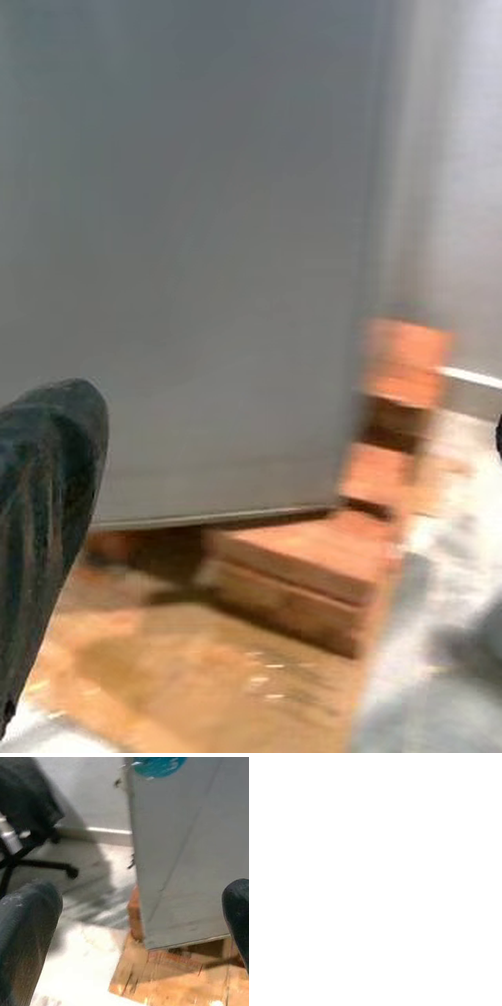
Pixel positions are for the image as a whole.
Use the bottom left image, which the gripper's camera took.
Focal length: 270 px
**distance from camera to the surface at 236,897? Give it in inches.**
~3.6 inches

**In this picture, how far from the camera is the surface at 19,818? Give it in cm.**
~82.6 centimetres

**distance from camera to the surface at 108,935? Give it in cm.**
~99.1 centimetres

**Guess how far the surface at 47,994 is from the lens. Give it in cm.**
~87.0 centimetres

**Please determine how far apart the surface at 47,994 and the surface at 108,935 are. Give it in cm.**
~28.3 centimetres

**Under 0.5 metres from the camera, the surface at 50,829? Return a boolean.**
False

